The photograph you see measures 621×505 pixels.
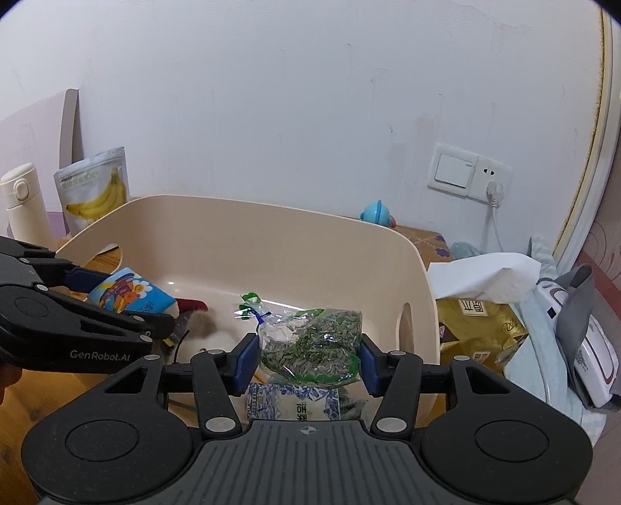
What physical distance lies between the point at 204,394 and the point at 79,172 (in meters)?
0.44

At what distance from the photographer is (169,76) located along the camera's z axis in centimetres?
41.3

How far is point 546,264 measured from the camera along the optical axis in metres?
0.50

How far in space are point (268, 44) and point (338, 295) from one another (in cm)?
43.2

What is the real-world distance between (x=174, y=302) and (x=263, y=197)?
39.2cm

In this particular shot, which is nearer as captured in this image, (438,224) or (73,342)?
(73,342)

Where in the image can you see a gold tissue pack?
(477, 326)

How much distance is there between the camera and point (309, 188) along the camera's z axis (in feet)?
1.75

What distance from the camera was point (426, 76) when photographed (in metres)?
0.38

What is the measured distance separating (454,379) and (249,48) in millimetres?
541

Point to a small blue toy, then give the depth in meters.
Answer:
[375,214], 0.441 meters

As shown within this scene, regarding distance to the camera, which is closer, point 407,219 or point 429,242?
point 429,242

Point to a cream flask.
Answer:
[23,206]

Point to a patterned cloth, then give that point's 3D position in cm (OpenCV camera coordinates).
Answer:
[427, 237], at (22.8, -6.9, 51.7)

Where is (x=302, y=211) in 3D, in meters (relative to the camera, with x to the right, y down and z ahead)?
(-0.004, -0.058, 0.269)

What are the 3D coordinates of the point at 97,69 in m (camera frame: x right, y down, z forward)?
(-0.461, -0.449, 0.388)

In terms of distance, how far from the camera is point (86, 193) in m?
0.33

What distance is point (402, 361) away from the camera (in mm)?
90

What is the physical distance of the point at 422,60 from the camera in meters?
0.36

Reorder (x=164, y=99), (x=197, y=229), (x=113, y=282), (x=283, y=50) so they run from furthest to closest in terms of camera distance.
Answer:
(x=164, y=99)
(x=283, y=50)
(x=197, y=229)
(x=113, y=282)

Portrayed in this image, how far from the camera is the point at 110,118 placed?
1.512 ft
